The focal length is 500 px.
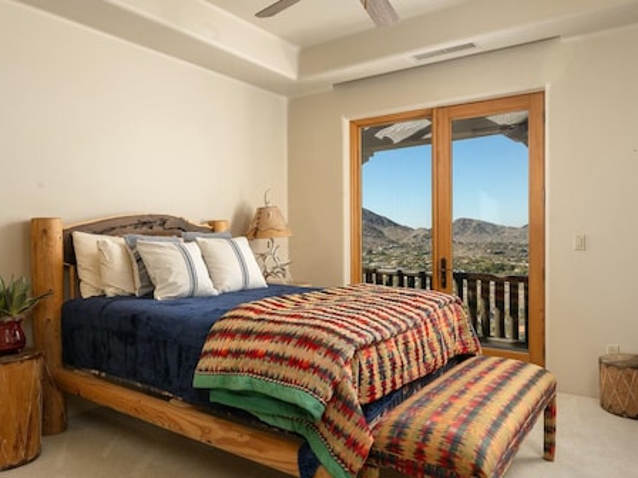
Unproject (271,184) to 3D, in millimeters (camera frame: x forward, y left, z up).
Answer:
(4919, 475, 538)

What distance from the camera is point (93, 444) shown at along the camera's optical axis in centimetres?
268

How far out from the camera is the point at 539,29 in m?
3.54

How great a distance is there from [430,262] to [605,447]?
1.98m

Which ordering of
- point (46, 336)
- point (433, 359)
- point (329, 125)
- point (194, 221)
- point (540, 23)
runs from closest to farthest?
point (433, 359) → point (46, 336) → point (540, 23) → point (194, 221) → point (329, 125)

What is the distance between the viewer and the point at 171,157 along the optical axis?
12.7ft

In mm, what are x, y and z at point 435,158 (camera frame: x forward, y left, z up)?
(4397, -980, 688)

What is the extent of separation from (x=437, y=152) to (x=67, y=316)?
315 centimetres

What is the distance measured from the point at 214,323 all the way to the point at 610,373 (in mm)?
2526

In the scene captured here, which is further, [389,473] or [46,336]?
[46,336]

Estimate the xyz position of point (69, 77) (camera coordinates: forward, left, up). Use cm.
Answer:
(314, 162, 105)

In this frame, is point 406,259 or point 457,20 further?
point 406,259

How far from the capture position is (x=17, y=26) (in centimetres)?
286

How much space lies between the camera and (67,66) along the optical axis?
3131mm

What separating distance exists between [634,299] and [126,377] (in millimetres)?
3238

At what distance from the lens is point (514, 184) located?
4.08m

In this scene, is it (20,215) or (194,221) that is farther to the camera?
(194,221)

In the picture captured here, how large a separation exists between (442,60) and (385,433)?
3.25 meters

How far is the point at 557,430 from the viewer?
3.01 metres

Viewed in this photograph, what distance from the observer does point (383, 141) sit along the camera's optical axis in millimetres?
4735

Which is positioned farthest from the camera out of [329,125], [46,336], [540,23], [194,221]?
[329,125]

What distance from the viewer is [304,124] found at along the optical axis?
500 centimetres

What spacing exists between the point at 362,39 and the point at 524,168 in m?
1.66
